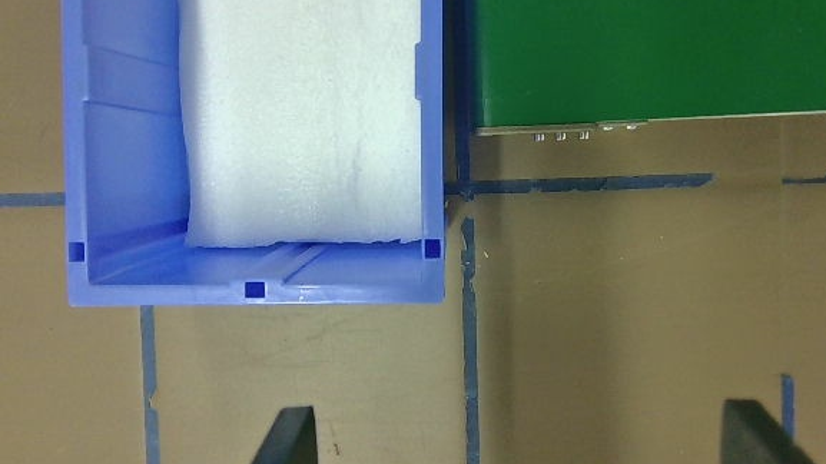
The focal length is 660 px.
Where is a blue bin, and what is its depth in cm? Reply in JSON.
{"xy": [129, 257], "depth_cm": 39.3}
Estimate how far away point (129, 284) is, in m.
0.36
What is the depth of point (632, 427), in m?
0.50
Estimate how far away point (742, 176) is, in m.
0.50
